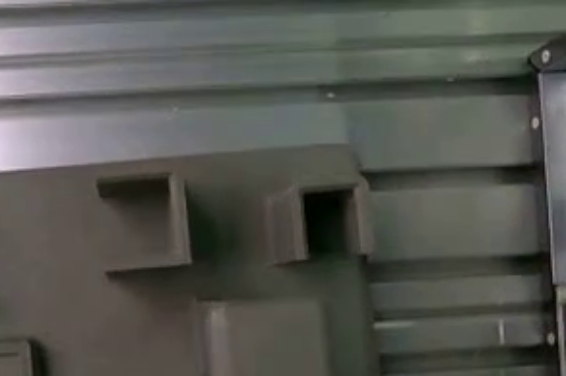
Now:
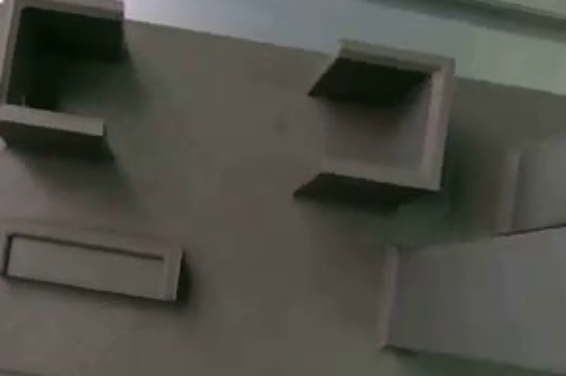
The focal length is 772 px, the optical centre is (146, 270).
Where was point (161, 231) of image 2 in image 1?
[15, 330]
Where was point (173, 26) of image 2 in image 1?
out of view
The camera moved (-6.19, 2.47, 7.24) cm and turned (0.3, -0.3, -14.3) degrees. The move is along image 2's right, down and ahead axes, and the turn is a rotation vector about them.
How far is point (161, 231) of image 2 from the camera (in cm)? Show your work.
In image 1: (15, 330)
Lens distortion: small
Without the rotation = (15, 330) rotated by (-0.3, 0.3, 14.3) degrees = (8, 300)
Parallax in x = 8 − 161 = -153 px
Pixels from centre = 8 − 146 = -138 px
Depth = (focal length × move right − pixels from centre × move ahead) / parallax = (772 × (-6.19) − (-138) × 7.24) / (-153) = (-4778.68 − (-999.12)) / (-153) = -3779.56 / (-153) = 24.7 cm
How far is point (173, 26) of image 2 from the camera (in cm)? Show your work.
In image 1: out of view, so can't triangulate
Estimated depth ≈ 25.2 cm
